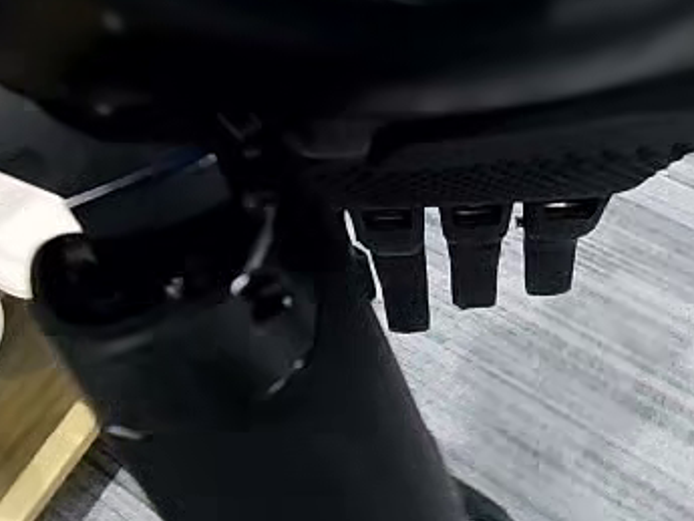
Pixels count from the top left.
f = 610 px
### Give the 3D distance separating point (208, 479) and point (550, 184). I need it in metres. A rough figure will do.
0.05 m.

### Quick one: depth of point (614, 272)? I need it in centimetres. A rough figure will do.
64 cm.

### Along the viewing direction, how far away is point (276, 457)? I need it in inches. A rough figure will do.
3 in.

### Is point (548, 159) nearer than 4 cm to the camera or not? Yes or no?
No.

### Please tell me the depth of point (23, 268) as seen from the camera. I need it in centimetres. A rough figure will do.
42 cm.

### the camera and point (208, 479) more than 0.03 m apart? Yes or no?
Yes.

